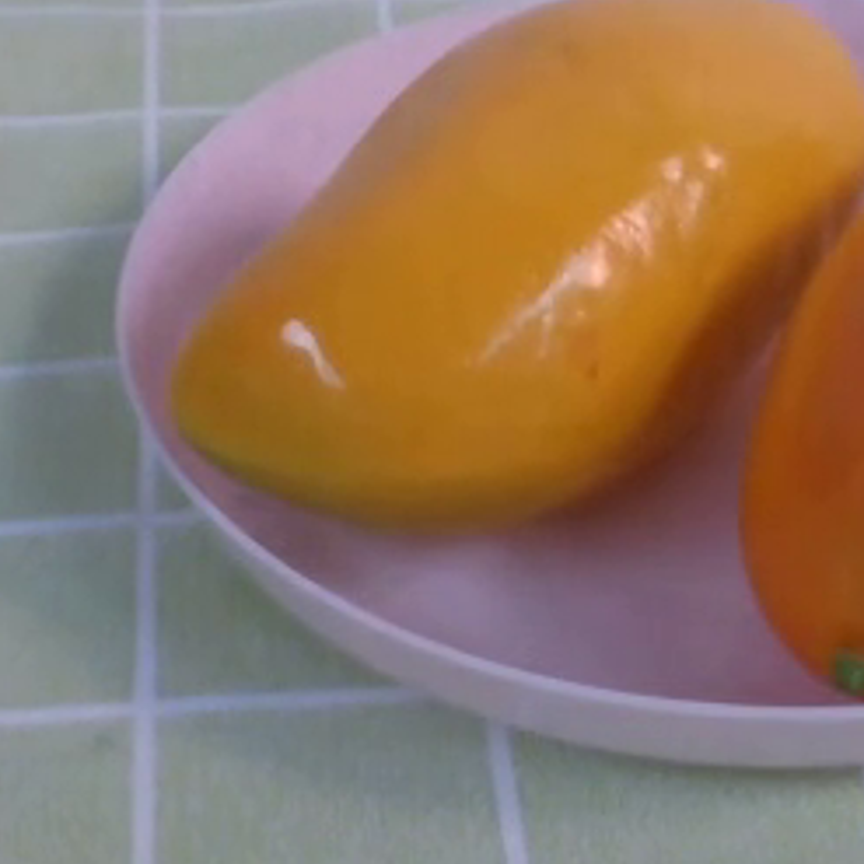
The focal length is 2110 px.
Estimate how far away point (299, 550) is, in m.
0.30
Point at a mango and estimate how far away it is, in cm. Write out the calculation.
Position in the image: (575, 229)
Endpoints: (380, 118), (702, 413)
Span in the image = √((702 - 380)² + (413 - 118)²) = 437 px
Actual span ≈ 6.2 cm
Distance = focal length × actual span / span in the image = 2110 × 6.2 / 437 = 29.9 cm
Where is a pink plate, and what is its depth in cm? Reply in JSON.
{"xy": [606, 627], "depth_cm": 29.0}
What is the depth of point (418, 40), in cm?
37.3
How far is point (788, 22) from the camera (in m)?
0.31
